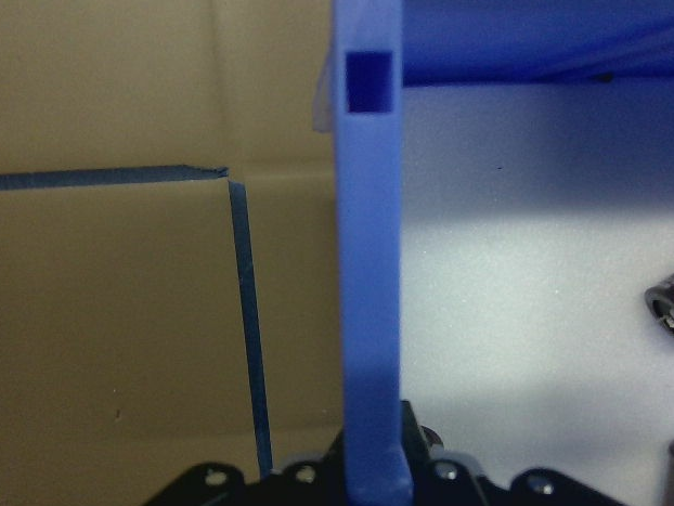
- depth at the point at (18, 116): 30 centimeters
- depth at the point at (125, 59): 29 centimeters
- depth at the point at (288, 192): 32 centimeters
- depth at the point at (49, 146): 30 centimeters
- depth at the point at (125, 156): 30 centimeters
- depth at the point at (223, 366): 34 centimeters
